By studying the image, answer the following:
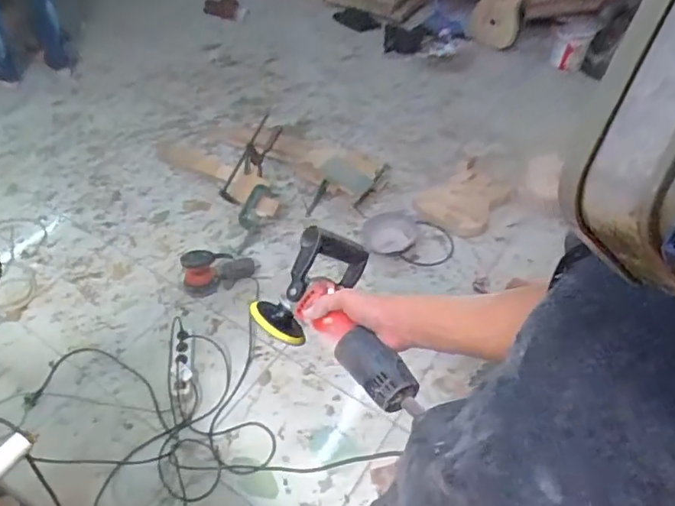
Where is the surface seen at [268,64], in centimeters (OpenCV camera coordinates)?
(-33.6, -91.4, 255.8)

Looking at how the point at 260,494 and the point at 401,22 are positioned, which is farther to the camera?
the point at 401,22

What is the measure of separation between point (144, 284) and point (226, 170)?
0.544 metres

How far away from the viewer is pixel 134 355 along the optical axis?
4.984 ft

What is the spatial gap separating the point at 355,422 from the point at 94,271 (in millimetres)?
968

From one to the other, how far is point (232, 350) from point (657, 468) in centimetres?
148.2

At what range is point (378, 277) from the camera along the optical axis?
1811 mm

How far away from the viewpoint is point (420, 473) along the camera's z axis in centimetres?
37.7

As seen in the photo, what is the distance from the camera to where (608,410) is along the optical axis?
0.761 ft

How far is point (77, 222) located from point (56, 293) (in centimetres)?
29.6

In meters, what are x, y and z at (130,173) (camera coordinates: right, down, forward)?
(-0.786, -0.300, 1.974)

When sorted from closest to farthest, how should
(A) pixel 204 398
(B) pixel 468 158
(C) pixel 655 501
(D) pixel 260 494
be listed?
(C) pixel 655 501
(D) pixel 260 494
(A) pixel 204 398
(B) pixel 468 158

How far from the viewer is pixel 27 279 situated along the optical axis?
1.634 m

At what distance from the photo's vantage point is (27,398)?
4.514 ft

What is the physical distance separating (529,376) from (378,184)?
1.829 meters

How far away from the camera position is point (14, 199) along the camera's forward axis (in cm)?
180.7

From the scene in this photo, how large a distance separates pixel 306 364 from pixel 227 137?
42.08 inches

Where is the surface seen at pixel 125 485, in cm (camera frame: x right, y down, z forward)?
(-53.4, 58.6, 131.2)

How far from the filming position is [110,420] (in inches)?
55.21

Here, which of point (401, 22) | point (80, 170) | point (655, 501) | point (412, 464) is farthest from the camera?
point (401, 22)

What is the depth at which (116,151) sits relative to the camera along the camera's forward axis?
2.022 metres

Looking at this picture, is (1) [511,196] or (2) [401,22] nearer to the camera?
(1) [511,196]
